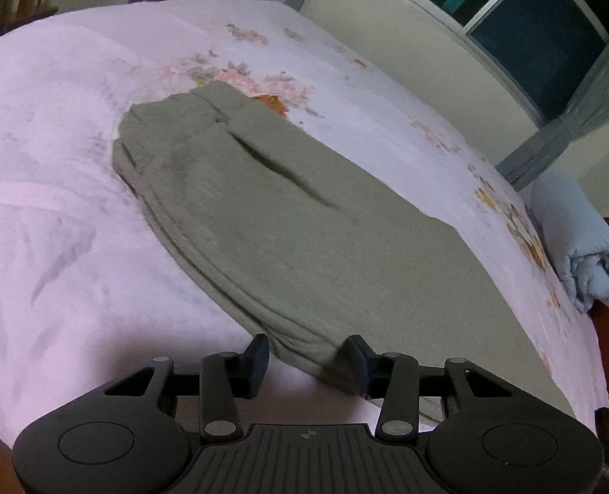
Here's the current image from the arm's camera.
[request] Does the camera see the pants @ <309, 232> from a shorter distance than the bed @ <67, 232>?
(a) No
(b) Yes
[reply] a
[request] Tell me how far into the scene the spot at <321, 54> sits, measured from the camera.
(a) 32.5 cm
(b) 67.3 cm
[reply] b
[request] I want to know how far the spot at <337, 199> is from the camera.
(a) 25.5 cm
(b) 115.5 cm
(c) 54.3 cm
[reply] a
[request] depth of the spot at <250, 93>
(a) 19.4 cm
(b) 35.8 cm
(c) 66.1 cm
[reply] b
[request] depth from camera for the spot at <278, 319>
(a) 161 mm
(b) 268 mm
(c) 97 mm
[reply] a
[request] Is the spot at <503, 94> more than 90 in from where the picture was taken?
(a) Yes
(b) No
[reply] b
